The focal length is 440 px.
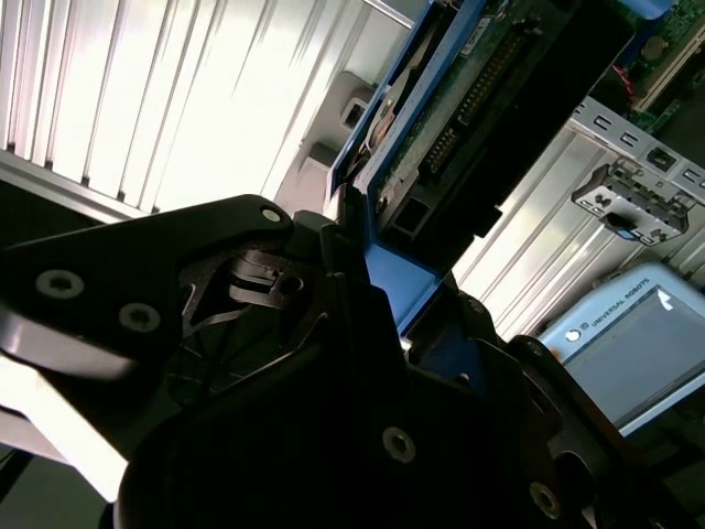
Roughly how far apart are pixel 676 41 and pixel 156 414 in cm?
49.3

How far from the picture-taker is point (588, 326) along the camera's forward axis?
1.711 ft

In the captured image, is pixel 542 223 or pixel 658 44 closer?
pixel 658 44

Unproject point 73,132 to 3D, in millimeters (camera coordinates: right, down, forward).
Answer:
(-292, -136, 452)

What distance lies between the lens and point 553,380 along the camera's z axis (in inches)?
4.43

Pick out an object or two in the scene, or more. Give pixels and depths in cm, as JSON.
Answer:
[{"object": "disk", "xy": [442, 121], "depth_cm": 12.2}]

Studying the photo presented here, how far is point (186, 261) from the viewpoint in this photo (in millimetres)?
85

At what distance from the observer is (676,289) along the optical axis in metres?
0.494

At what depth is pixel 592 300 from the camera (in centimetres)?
50.4

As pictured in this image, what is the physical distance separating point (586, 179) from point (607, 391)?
29.8 centimetres

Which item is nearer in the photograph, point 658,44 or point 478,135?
point 478,135

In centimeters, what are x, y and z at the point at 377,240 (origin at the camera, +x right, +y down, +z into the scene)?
(0.8, -0.6, 12.8)

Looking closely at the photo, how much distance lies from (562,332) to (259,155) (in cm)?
41.1

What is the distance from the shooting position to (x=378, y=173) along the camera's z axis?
15.4 cm

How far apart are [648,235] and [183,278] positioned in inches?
15.37

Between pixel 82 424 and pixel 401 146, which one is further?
pixel 401 146

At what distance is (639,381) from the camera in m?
0.573

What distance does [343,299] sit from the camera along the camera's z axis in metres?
0.090
